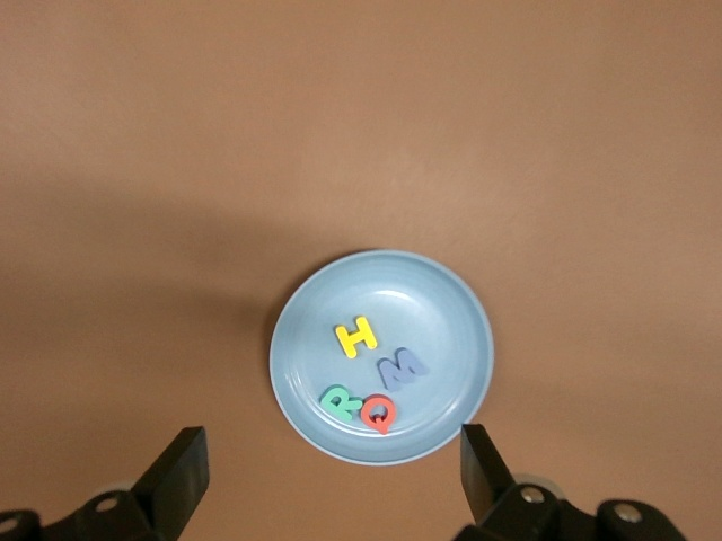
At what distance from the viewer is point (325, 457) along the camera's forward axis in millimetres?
416

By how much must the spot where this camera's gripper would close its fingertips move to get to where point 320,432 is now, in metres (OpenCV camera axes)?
(-0.028, 0.086, 0.233)

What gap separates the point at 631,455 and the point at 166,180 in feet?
1.710

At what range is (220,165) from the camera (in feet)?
1.232

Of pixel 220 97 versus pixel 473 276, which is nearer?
pixel 220 97

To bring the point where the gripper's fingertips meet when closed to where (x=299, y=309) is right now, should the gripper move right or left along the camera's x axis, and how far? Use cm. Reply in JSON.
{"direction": "left", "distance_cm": 4.4}

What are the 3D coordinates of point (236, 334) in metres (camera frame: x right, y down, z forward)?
(-0.115, 0.056, 0.395)

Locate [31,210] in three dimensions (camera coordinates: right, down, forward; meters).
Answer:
(-0.284, -0.053, 0.369)

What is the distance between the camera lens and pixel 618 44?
1.275 feet

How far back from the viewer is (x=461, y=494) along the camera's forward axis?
432 mm

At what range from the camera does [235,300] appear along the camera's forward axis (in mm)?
391

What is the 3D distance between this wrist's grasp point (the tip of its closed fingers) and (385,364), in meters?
0.236

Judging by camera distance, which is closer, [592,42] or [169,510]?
[169,510]

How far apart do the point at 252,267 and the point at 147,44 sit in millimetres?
205

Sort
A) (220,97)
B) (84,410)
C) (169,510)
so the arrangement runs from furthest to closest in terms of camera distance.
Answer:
1. (84,410)
2. (220,97)
3. (169,510)

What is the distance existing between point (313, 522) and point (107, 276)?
0.989 ft

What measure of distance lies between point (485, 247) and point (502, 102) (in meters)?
0.130

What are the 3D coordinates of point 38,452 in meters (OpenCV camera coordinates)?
(-0.297, 0.165, 0.396)

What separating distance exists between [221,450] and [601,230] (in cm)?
41.3

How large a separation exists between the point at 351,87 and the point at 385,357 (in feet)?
0.792

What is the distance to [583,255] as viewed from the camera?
0.411 meters

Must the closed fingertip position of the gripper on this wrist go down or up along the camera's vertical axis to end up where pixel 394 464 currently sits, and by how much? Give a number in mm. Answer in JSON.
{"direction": "down", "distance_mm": 116}

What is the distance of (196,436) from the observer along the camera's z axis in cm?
13.9

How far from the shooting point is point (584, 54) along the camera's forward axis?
38.7 cm

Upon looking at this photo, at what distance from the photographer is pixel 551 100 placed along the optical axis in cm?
39.0

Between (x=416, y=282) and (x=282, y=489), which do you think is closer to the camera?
(x=416, y=282)

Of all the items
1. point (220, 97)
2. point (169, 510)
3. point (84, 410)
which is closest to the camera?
point (169, 510)
